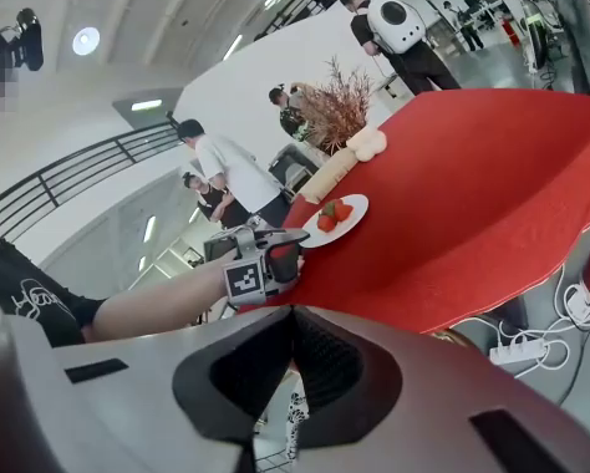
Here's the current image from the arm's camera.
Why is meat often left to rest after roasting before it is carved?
Resting helps the meat hold on to its juices when it is cut.
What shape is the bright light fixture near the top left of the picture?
The light fixture looks round.
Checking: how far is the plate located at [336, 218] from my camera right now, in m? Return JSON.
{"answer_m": 0.32}
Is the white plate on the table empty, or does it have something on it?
The plate has some red items with a bit of green on it.
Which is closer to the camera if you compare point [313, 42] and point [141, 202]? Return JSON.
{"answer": "point [313, 42]"}
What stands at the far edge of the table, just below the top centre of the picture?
A bunch of dried, reddish-brown branches
